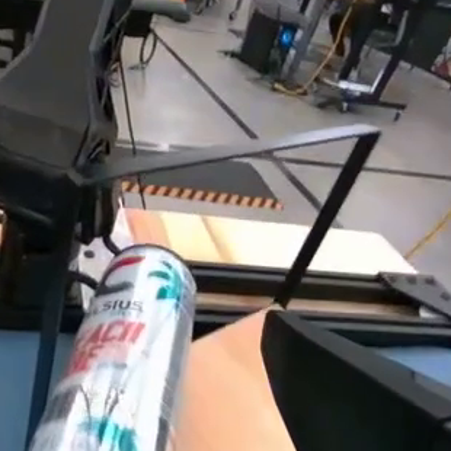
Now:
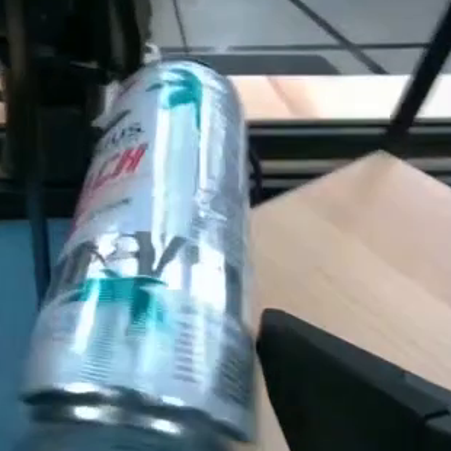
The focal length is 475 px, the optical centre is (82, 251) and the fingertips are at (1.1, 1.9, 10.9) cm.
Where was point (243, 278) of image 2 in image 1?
[169, 427]
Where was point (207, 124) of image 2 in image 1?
[178, 314]
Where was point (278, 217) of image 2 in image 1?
[203, 356]
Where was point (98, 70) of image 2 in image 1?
[82, 233]
